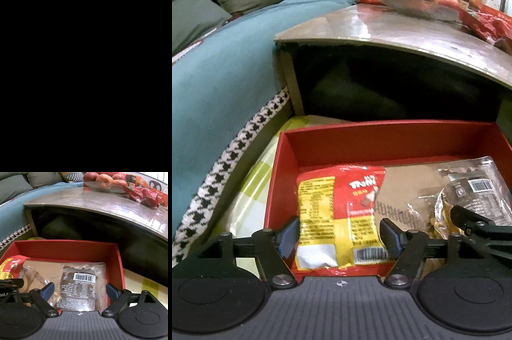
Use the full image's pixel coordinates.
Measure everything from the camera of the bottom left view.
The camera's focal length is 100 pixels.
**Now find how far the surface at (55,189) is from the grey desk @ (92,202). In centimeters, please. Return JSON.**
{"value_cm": 33}

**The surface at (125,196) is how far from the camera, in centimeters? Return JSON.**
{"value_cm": 35}

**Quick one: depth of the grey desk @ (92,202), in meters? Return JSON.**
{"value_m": 0.21}

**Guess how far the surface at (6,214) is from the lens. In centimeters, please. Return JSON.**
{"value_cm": 22}

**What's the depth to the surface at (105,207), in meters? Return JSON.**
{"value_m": 0.18}

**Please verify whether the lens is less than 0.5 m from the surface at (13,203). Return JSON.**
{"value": true}

